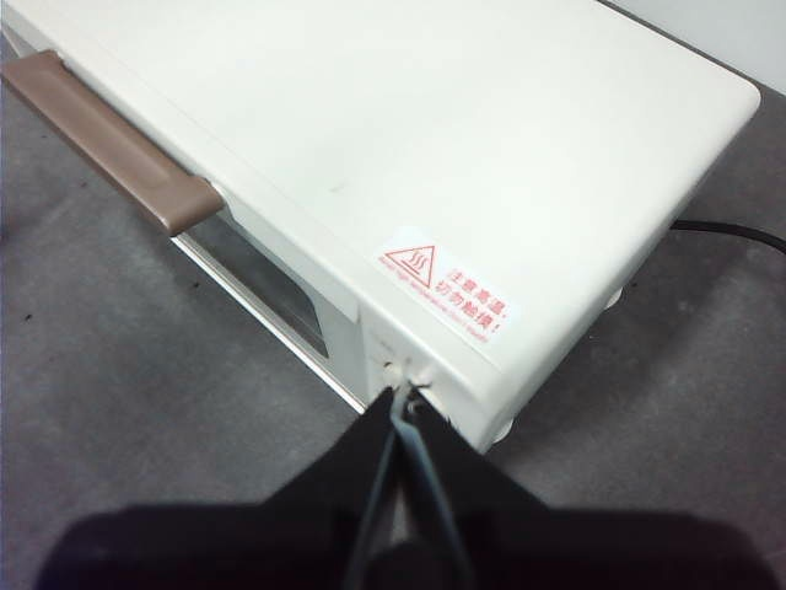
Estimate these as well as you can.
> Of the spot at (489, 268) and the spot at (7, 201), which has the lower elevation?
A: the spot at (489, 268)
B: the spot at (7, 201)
B
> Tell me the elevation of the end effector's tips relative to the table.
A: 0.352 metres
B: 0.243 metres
B
